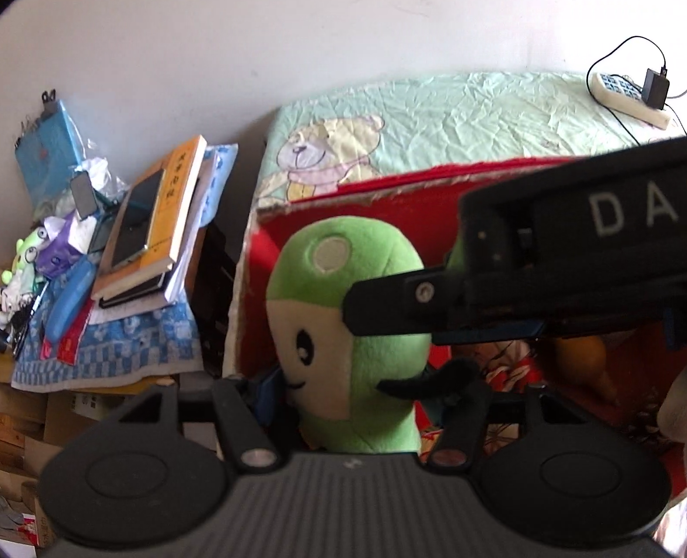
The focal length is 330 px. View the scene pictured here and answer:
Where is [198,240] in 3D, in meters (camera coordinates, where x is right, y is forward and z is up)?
(-0.195, 0.406, 0.052)

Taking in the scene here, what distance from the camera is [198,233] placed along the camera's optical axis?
0.406 m

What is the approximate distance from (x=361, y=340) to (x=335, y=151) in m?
0.352

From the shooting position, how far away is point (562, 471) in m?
0.047

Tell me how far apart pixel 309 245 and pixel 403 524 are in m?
0.097

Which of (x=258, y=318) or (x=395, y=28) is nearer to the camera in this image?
(x=258, y=318)

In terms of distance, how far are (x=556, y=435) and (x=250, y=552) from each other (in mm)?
70

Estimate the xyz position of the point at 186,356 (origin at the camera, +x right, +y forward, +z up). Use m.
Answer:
(-0.168, 0.311, -0.082)

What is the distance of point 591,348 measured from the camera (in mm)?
173

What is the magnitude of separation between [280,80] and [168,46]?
8.72 inches

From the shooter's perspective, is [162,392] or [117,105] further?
[117,105]

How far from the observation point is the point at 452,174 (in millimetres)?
161

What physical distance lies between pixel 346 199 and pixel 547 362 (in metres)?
0.181

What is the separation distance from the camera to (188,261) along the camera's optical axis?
1.190 ft

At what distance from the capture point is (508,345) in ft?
0.607

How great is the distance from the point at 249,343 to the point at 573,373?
20.9 centimetres

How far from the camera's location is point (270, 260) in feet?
0.590

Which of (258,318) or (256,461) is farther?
(258,318)

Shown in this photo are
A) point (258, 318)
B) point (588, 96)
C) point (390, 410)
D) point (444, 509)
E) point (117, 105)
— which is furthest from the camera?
point (117, 105)

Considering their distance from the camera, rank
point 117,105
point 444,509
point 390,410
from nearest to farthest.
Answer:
1. point 444,509
2. point 390,410
3. point 117,105

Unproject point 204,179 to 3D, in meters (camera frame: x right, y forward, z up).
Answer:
(-0.215, 0.452, 0.153)

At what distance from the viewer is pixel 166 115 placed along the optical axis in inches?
19.94

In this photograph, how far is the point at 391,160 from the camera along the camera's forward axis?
37.0 centimetres
